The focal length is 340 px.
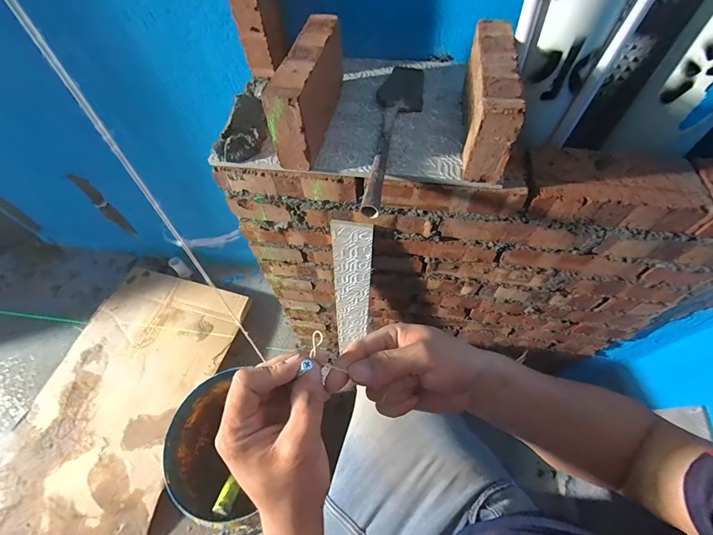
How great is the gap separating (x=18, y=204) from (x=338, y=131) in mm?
1501

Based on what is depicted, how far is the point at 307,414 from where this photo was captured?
0.785ft

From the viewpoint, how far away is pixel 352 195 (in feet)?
1.605

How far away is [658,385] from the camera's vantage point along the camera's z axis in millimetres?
811

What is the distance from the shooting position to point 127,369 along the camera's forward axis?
1.133 metres

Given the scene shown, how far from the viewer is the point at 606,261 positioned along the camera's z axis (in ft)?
1.775

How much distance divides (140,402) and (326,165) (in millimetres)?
1050

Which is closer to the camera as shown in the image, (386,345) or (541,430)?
(386,345)

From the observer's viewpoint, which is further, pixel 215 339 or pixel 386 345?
pixel 215 339

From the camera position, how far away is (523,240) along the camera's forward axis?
0.524m

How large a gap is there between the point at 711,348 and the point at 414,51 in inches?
32.66

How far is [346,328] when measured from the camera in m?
0.797

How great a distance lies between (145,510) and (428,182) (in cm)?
115.3

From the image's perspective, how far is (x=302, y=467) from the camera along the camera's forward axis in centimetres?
22.6

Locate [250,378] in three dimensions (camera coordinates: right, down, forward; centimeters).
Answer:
(-7.6, 7.9, 24.1)

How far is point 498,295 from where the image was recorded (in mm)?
673

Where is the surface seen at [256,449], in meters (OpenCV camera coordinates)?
(-0.069, 0.126, 0.234)

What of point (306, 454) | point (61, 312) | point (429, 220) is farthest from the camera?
point (61, 312)

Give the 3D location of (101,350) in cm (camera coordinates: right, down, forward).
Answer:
(-88.2, 28.7, 116.9)

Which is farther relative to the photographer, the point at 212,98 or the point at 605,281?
the point at 212,98

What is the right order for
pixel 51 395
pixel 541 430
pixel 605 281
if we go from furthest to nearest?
pixel 51 395, pixel 605 281, pixel 541 430

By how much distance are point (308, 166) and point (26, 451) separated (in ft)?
4.152

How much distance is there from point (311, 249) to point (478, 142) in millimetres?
349
